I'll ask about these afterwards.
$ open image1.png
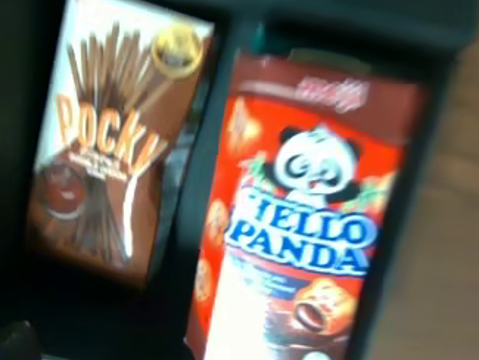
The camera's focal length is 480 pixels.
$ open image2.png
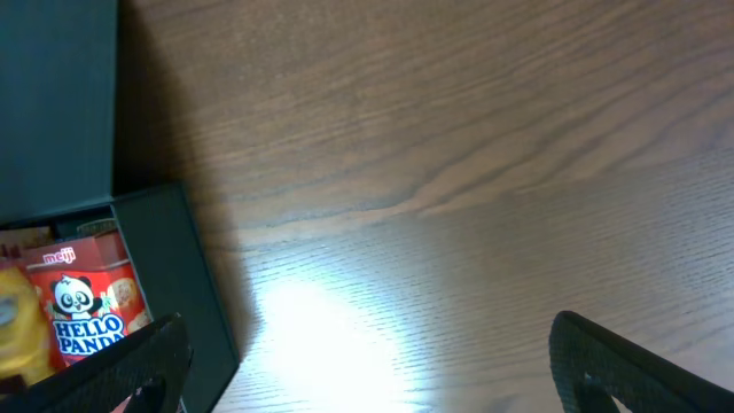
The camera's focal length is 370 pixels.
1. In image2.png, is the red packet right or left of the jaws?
left
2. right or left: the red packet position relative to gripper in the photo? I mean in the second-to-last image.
right
